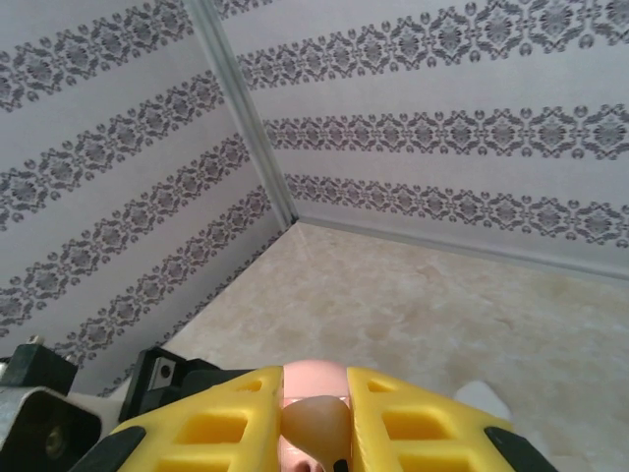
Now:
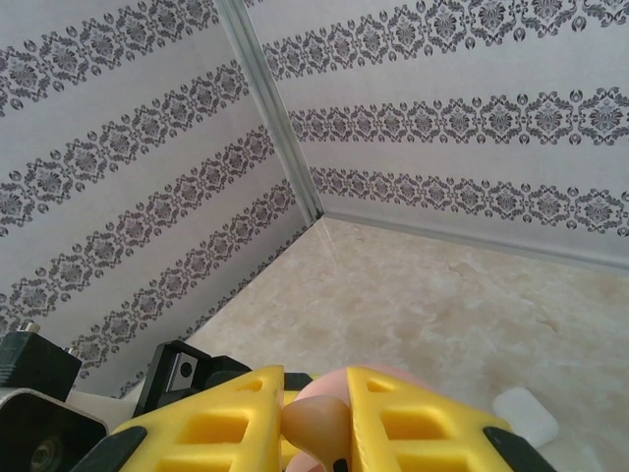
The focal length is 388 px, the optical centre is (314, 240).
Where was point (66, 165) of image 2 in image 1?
[41, 174]
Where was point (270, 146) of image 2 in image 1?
[245, 153]
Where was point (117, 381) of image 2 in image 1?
[94, 387]
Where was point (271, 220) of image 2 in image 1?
[247, 226]
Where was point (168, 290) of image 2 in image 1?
[145, 296]
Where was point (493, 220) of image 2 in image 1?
[457, 225]
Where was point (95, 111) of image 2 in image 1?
[71, 121]
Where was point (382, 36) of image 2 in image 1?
[351, 53]
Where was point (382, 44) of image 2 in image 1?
[351, 60]
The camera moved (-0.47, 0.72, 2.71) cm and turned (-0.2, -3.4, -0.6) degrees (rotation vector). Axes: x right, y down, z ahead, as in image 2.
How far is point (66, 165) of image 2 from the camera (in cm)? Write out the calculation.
In image 1: (41, 174)
Lens distortion: small
Corrected for the turn = (41, 174) rotated by (0.2, 3.4, 0.6) degrees = (75, 173)
Parallax in x = 75 - 66 = 9 px, too small to triangulate
Depth ≈ 58.5 cm
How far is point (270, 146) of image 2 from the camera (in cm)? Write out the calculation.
In image 1: (245, 153)
Lens distortion: small
Corrected for the turn = (245, 153) rotated by (0.2, 3.4, 0.6) degrees = (269, 152)
Parallax in y = 152 - 146 = 6 px, too small to triangulate
Depth ≈ 84.5 cm
